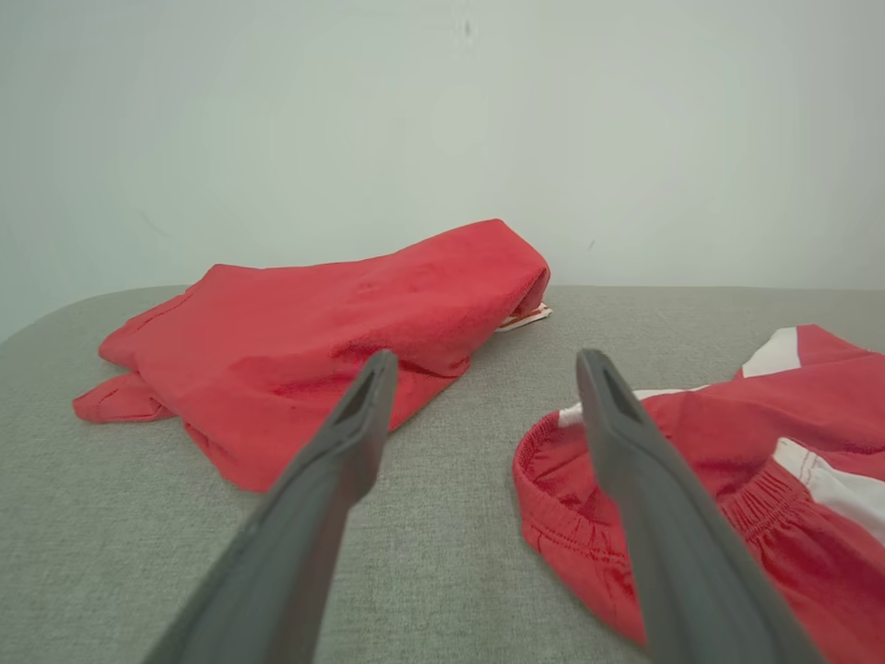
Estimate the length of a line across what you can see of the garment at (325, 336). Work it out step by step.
Physical size ≈ 26.8 cm
Edges: (153, 419), (524, 241)
Size in the image = sqrt((524 - 153)^2 + (419 - 241)^2) = 411 px
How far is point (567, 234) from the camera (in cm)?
64.2
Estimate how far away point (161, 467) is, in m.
0.240
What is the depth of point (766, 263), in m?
0.687
